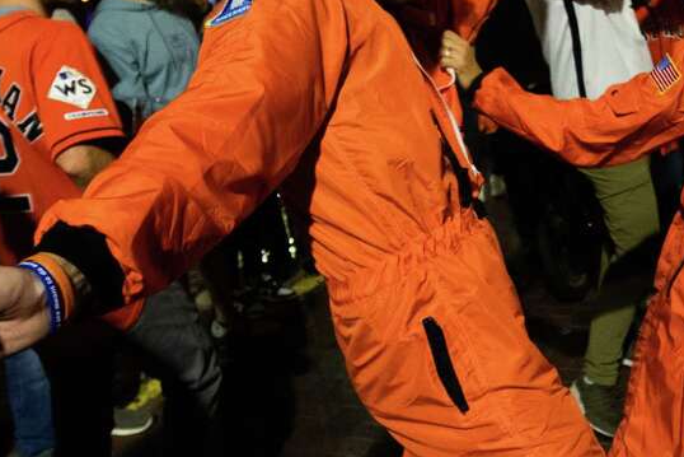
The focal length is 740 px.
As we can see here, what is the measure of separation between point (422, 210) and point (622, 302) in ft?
6.39

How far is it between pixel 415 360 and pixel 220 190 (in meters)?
0.66

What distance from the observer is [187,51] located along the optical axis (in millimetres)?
4807

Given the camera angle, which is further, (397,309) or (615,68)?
(615,68)

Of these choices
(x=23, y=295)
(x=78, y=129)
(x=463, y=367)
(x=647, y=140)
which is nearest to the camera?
(x=23, y=295)

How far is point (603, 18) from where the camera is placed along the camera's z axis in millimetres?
3301

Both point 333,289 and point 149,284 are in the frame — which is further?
point 333,289

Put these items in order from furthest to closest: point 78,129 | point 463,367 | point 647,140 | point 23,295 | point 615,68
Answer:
1. point 615,68
2. point 78,129
3. point 647,140
4. point 463,367
5. point 23,295

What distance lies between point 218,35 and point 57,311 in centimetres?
70

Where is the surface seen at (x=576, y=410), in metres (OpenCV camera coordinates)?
(0.59, 0.45, 1.84)

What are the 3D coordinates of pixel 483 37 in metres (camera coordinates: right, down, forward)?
(0.92, -1.24, 4.60)

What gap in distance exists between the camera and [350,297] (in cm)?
182

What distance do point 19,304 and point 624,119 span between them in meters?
1.60

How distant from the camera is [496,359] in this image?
174 cm

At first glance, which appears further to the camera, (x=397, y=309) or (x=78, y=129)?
(x=78, y=129)

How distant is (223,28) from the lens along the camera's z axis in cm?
161

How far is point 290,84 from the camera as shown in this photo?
1.54m

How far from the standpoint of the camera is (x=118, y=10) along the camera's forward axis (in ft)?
15.0

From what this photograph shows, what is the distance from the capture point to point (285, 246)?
6153mm

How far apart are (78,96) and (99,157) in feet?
0.71

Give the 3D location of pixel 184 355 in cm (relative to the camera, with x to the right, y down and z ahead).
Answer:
(-57, 46, 288)

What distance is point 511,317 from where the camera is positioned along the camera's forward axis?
1.83 m

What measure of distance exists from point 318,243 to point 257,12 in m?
0.59
